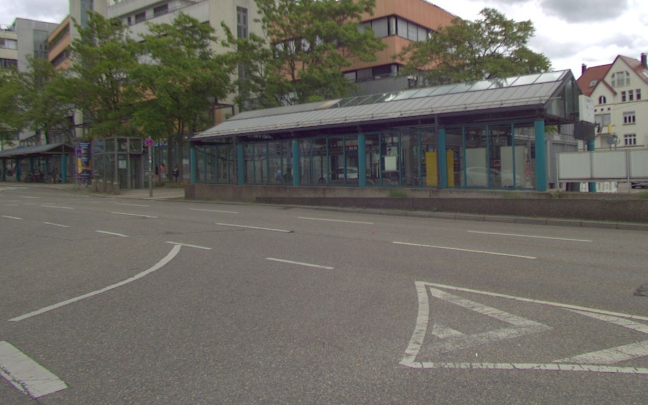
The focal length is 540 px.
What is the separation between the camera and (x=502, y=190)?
17127 mm

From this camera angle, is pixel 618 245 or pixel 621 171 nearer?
pixel 618 245

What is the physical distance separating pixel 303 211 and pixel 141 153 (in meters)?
22.9

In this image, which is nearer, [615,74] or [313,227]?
[313,227]

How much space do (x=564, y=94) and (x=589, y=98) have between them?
1368 mm

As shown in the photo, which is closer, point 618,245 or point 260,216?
point 618,245

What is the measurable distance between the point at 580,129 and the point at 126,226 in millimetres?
14852

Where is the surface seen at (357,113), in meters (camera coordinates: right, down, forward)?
(1.40, -3.49, 21.45)

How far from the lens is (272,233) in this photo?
11531 mm

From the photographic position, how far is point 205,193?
1060 inches

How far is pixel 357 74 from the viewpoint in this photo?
44.3 m

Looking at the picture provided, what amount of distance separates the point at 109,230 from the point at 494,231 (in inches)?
334

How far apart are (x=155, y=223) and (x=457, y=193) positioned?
9908 mm

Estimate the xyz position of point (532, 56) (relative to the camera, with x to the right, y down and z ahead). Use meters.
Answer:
(10.96, -7.42, 26.74)

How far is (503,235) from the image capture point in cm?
1147

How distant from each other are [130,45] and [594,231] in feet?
116

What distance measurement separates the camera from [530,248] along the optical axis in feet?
31.1

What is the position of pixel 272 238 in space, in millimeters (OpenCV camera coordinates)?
(-968, 667, 10667)

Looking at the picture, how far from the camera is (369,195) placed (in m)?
19.4

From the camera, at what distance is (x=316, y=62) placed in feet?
126

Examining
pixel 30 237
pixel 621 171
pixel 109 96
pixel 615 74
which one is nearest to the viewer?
pixel 30 237

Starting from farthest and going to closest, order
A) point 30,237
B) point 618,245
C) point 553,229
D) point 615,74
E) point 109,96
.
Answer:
point 615,74 > point 109,96 > point 553,229 > point 30,237 > point 618,245

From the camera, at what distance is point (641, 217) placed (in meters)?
13.1
